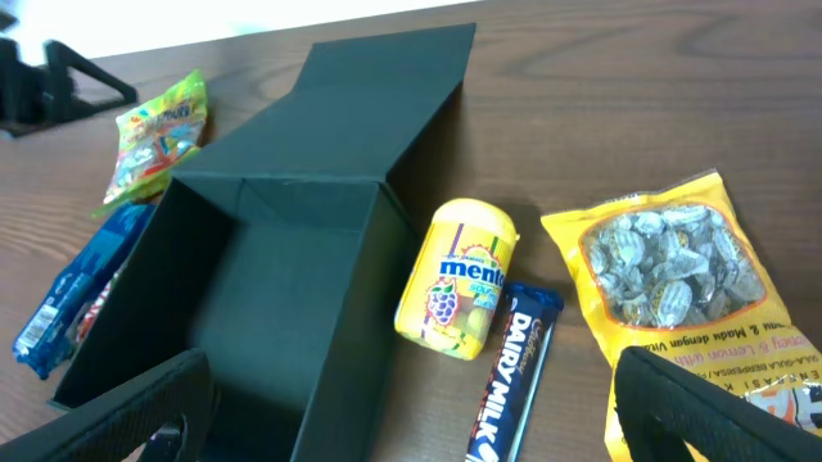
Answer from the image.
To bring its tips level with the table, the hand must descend 18 centimeters.
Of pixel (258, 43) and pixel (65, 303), pixel (258, 43) is lower.
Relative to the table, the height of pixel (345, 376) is 6 centimeters.
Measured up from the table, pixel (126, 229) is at 3 centimeters.
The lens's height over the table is 28 centimeters.
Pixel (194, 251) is 3 centimeters above the table.
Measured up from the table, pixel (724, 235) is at 3 centimeters.
